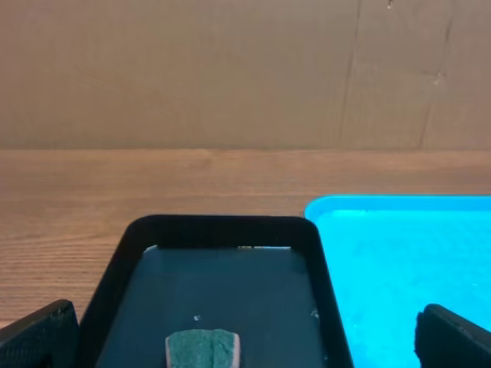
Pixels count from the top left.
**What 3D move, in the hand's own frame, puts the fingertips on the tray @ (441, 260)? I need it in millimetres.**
Right: 199 mm, down: 145 mm, forward: 221 mm.

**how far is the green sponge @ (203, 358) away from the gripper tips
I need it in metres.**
0.161 m.

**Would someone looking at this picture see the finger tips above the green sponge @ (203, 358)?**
Yes.

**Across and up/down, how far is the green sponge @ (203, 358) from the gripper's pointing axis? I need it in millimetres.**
Left: 30 mm, down: 129 mm.

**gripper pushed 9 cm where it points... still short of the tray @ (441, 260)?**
Yes.

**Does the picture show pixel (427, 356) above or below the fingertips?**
Below.

